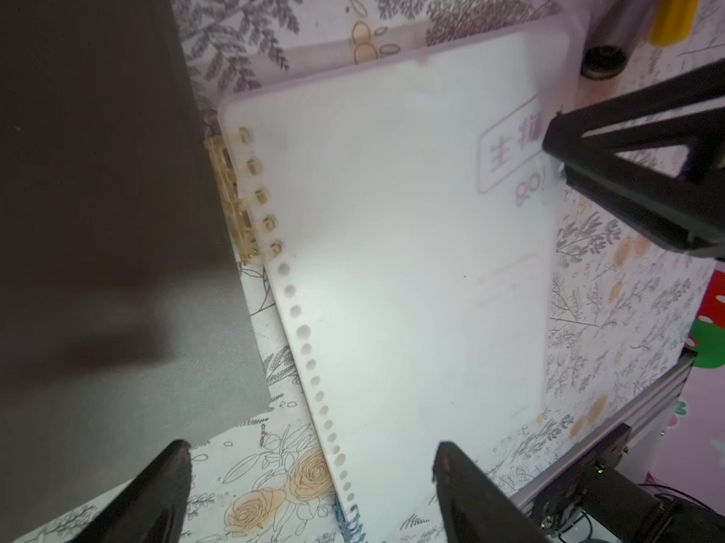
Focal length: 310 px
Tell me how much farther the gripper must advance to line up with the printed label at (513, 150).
Still 12.2 cm.
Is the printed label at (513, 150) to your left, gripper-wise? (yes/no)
no
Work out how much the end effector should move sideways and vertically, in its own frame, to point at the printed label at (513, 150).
Go 10.8 cm to the right and 6.8 cm up.
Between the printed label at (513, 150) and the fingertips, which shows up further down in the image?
The fingertips are further down in the image.
